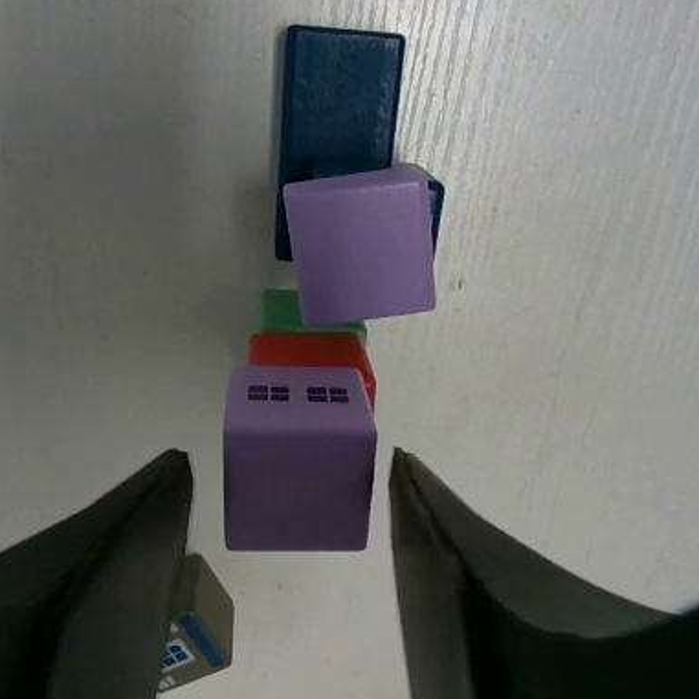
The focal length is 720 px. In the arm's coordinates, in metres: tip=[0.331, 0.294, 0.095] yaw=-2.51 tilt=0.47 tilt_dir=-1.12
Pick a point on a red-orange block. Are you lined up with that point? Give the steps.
Red-orange block: pixel (272, 347)
Spot straight below the gripper: (289, 465)
Error right in the picture ~ -0.003 m
Error up in the picture ~ 0.012 m
Picture right, in the arm's axes = (cos(yaw), sin(yaw)) = (cos(-2.51), sin(-2.51)) = (-0.807, -0.590)
Picture up, in the arm's axes = (-sin(yaw), cos(yaw)) = (0.590, -0.807)
Move = error right * picture right + error up * picture up = -0.003 * (-0.807, -0.590) + 0.012 * (0.590, -0.807) = (0.010, -0.008) m
Target = tip + move = (0.331, 0.294) + (0.010, -0.008) = (0.341, 0.286) m
Length of the move = sqrt(0.010**2 + (-0.008)**2) = 0.013 m
Lined up (within 0.02 m)? 0.013 < 0.02, so yes
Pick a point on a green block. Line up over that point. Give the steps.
Green block: pixel (279, 301)
Spot straight below the gripper: (289, 465)
Error right in the picture ~ 0.001 m
Error up in the picture ~ 0.013 m
Picture right, in the arm's axes = (cos(yaw), sin(yaw)) = (cos(-2.51), sin(-2.51)) = (-0.807, -0.590)
Picture up, in the arm's axes = (-sin(yaw), cos(yaw)) = (0.590, -0.807)
Move = error right * picture right + error up * picture up = 0.001 * (-0.807, -0.590) + 0.013 * (0.590, -0.807) = (0.007, -0.011) m
Target = tip + move = (0.331, 0.294) + (0.007, -0.011) = (0.338, 0.283) m
Length of the move = sqrt(0.007**2 + (-0.011)**2) = 0.013 m
Lined up before moving (within 0.02 m)? 0.013 < 0.02, so yes
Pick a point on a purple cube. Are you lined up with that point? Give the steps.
Purple cube: pixel (301, 428)
Spot straight below the gripper: (289, 465)
Error right in the picture ~ 0.002 m
Error up in the picture ~ 0.012 m
Picture right, in the arm's axes = (cos(yaw), sin(yaw)) = (cos(-2.51), sin(-2.51)) = (-0.807, -0.590)
Picture up, in the arm's axes = (-sin(yaw), cos(yaw)) = (0.590, -0.807)
Move = error right * picture right + error up * picture up = 0.002 * (-0.807, -0.590) + 0.012 * (0.590, -0.807) = (0.005, -0.011) m
Target = tip + move = (0.331, 0.294) + (0.005, -0.011) = (0.336, 0.283) m
Length of the move = sqrt(0.005**2 + (-0.011)**2) = 0.012 m
Lined up (within 0.02 m)? 0.012 < 0.02, so yes
